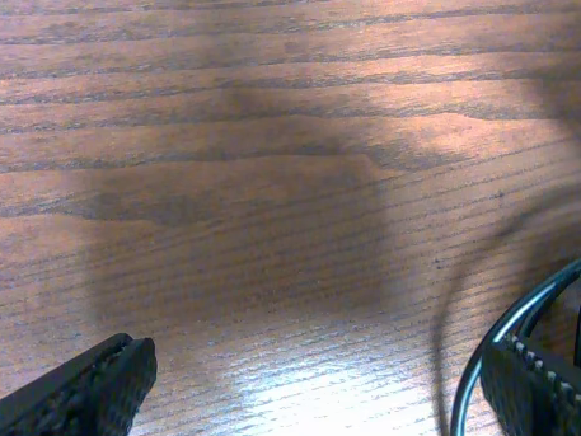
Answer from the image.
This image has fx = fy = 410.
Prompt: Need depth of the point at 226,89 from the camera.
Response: About 0.154 m.

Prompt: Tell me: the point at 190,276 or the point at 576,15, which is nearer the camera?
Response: The point at 190,276.

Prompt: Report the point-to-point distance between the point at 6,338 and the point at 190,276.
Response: About 0.059 m.

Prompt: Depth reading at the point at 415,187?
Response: About 0.155 m.

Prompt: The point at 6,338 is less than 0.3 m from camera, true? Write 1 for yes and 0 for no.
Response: 1

